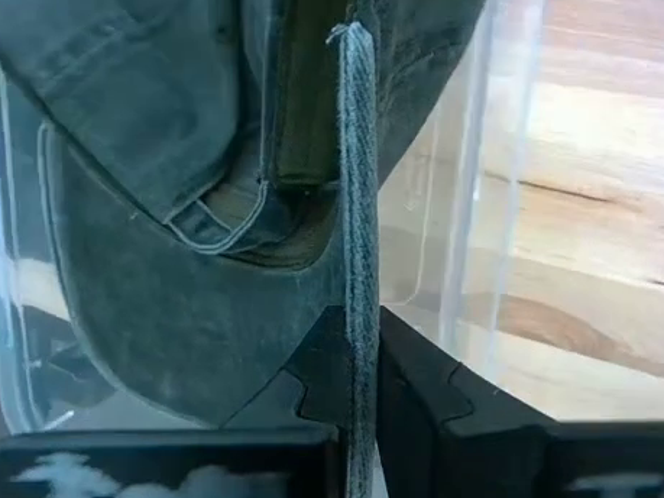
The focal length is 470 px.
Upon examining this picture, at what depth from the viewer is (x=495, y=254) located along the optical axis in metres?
0.260

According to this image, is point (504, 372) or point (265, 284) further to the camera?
point (504, 372)

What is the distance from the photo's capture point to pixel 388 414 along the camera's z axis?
8.2 cm

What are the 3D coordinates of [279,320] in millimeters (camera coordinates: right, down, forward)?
(-19, 26, 172)

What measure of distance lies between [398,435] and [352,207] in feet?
0.132

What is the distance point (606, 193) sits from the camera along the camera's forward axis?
0.773 feet

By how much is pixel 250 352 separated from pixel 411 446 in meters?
0.111

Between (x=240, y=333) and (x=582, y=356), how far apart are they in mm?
189

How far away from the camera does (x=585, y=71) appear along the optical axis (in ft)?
0.748

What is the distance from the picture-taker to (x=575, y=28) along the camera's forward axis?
226mm

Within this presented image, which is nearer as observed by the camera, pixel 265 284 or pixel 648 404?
pixel 265 284

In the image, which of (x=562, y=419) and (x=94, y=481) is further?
(x=562, y=419)

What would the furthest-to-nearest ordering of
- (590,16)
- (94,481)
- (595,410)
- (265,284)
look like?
1. (595,410)
2. (590,16)
3. (265,284)
4. (94,481)

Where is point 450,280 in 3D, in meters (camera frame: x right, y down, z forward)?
(0.068, 0.018, 0.271)

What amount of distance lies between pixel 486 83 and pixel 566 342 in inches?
5.70

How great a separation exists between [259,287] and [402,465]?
111 mm

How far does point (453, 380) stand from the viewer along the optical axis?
70 millimetres

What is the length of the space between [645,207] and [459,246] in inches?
3.57

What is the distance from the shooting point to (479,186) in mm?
255

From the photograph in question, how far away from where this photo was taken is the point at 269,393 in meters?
0.067

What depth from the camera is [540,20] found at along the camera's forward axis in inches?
9.07

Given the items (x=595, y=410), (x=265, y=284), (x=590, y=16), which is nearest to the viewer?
(x=265, y=284)

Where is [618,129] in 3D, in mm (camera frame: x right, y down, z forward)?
(138, -57, 228)
